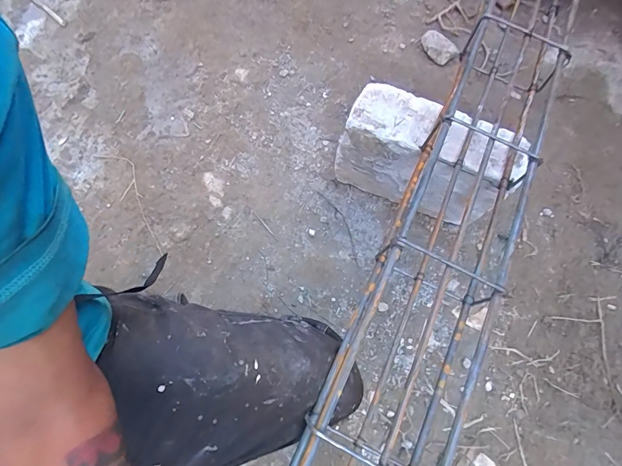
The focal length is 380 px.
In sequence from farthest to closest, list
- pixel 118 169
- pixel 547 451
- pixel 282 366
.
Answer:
1. pixel 118 169
2. pixel 547 451
3. pixel 282 366

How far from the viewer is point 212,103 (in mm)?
873

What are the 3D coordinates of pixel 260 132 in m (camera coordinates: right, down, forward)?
(-0.111, -0.220, 0.844)

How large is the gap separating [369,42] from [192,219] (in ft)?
2.174

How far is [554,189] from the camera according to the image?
0.845 meters

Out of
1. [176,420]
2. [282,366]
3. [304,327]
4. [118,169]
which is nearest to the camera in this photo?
[176,420]

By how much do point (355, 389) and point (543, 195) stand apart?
639mm

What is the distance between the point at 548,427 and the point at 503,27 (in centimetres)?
95.4

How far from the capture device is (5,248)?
0.648 feet

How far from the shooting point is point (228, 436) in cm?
40.4

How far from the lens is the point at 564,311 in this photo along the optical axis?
73.6 centimetres

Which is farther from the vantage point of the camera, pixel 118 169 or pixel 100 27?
pixel 100 27

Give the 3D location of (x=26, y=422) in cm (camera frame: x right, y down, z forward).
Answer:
(-17.6, 11.8, 23.8)

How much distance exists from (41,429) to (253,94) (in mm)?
782

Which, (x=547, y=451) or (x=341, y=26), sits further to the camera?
(x=341, y=26)

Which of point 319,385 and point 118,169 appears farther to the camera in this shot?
point 118,169

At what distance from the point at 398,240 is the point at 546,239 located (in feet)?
1.719

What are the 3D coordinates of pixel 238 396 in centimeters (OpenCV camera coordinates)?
(-7.7, 17.5, 40.9)

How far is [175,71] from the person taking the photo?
904mm

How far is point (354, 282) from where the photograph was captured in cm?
72.8

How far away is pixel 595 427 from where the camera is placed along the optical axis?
673 mm

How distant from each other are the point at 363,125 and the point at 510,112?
55.3 centimetres

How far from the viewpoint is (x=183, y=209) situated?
0.747 metres
